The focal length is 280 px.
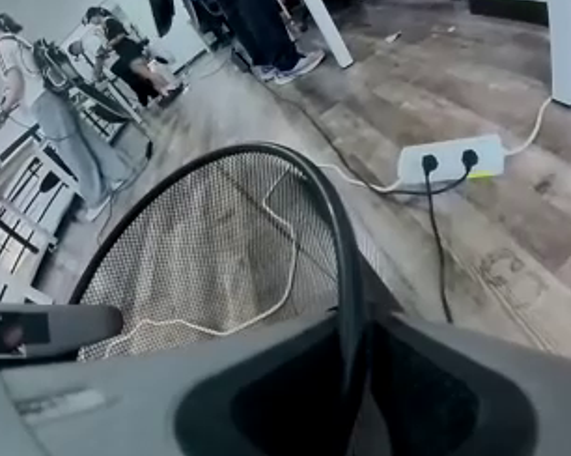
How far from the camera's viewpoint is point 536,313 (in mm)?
302

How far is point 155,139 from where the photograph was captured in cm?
237.1

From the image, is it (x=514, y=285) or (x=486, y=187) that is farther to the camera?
(x=486, y=187)

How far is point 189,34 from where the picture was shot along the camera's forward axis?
434.8cm

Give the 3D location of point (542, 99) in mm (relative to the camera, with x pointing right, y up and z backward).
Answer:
(575, 273, -419)

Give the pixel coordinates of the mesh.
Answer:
(204, 243)

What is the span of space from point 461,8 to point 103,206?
8.548 ft

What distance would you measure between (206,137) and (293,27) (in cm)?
133.3

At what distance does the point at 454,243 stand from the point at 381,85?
0.66 metres

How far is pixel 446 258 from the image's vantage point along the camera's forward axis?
1.417 ft

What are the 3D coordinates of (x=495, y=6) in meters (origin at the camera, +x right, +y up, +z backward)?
(0.729, 0.790, -0.620)

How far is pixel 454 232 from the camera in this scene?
1.451ft

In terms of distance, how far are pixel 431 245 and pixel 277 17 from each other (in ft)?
4.21

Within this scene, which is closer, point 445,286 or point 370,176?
point 445,286

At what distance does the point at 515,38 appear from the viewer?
55.2 cm

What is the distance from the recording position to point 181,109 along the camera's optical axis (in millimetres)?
2542

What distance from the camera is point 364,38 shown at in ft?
3.85

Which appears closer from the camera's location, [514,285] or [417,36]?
[514,285]
